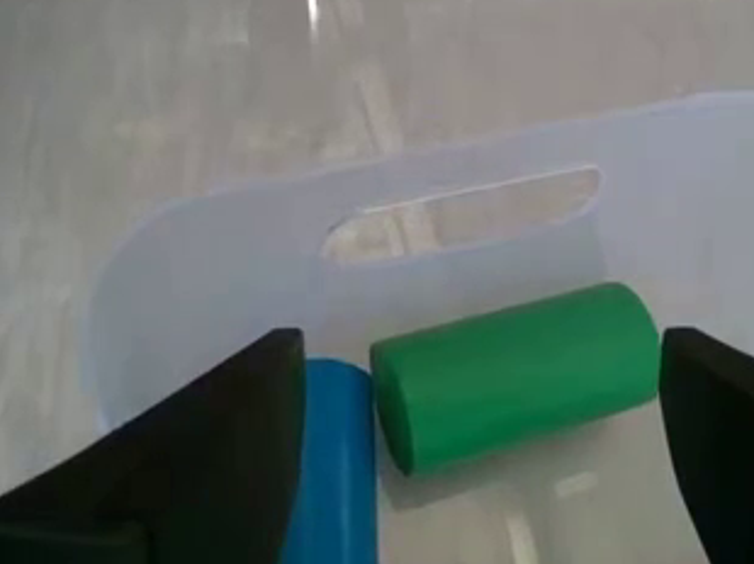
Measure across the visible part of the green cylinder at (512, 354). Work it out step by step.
True size ≈ 2.8 cm
Edges: (501, 311), (534, 435)
Apparent size = √((534 − 501)² + (435 − 311)²) = 128 px
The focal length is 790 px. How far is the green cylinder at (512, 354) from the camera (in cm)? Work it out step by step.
Depth = focal length × true size ÷ apparent size = 790 × 2.8 ÷ 128 = 17.3 cm
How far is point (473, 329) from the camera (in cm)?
17.0
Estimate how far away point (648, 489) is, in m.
0.192
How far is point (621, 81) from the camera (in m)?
0.265
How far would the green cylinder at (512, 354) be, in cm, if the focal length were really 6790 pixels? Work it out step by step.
Depth = focal length × true size ÷ apparent size = 6790 × 2.8 ÷ 128 = 148.5 cm
